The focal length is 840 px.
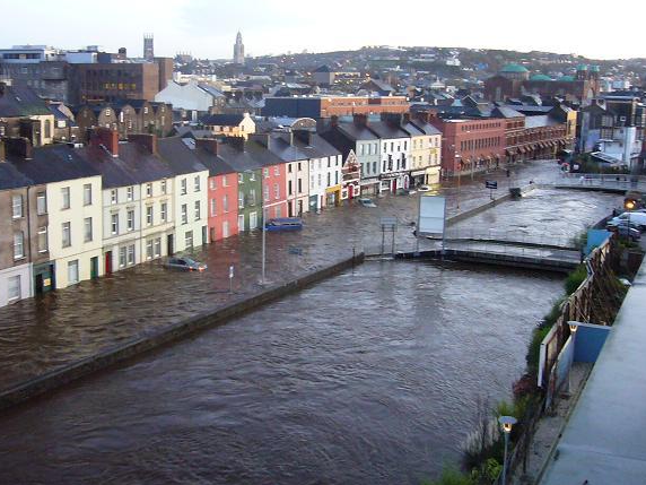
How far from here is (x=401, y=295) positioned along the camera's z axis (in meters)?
35.0

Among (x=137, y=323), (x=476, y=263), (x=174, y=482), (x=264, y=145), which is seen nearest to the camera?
(x=174, y=482)

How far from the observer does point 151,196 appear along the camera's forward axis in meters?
38.0

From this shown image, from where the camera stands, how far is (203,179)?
42.2 meters

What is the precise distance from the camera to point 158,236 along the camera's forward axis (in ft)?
127

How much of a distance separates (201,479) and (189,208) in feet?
79.1

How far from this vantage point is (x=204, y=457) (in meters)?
19.2

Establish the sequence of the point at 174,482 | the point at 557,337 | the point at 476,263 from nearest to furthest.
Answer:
the point at 174,482
the point at 557,337
the point at 476,263

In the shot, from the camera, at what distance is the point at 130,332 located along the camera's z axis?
27118mm

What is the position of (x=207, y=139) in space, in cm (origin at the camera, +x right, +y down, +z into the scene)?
(-632, -562, 4597)

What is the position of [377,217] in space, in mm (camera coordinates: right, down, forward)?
(3499, -1589, 53893)

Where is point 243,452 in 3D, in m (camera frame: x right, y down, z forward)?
(-1.84, 4.85, 19.51)

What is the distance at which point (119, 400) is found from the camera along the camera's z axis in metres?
22.4

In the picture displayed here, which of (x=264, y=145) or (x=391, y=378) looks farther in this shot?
(x=264, y=145)

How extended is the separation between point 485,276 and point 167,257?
1489cm

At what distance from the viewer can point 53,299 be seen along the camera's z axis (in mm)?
30816

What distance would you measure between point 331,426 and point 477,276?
20089 mm

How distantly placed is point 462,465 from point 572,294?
1054 centimetres

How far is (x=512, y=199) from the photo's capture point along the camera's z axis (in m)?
65.3

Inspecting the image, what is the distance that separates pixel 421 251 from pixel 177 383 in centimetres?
2169

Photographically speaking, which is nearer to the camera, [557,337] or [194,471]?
[194,471]

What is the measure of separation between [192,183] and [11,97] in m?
21.0
